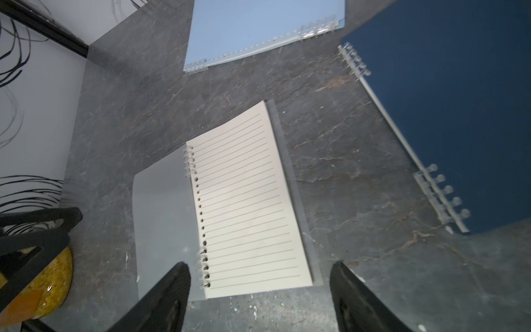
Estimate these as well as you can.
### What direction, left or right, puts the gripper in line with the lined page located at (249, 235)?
Left

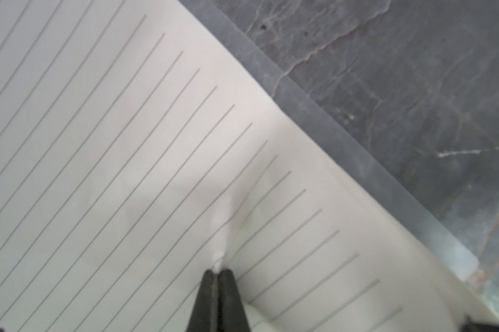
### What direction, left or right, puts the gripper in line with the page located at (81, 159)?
Left

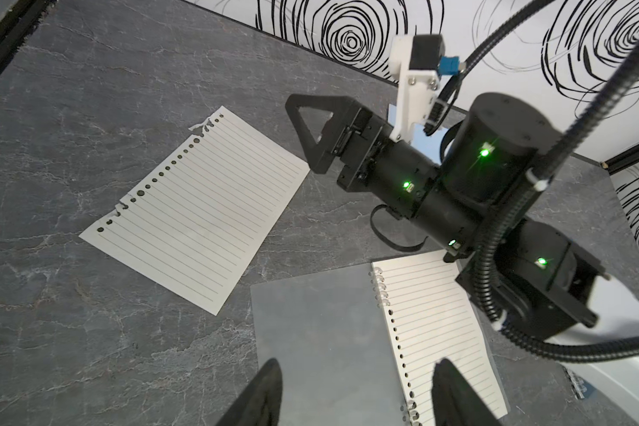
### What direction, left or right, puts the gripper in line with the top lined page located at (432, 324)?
Right

